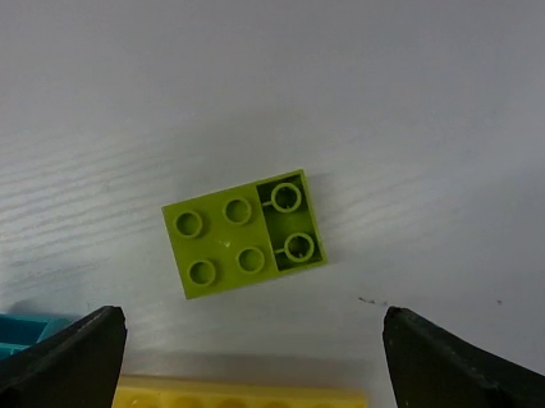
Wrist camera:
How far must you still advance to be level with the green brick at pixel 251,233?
0.027 meters.
